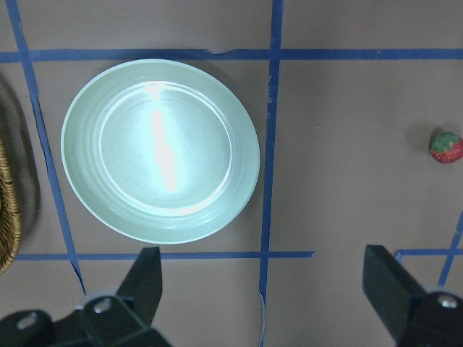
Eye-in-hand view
Which direction, left or right, would you tug the basket at (10, 215) to get it farther from the middle of the image?
Answer:
left
After a quarter turn to the right, which edge would the basket at (10, 215) be closer to, the top or bottom?
Answer:
top
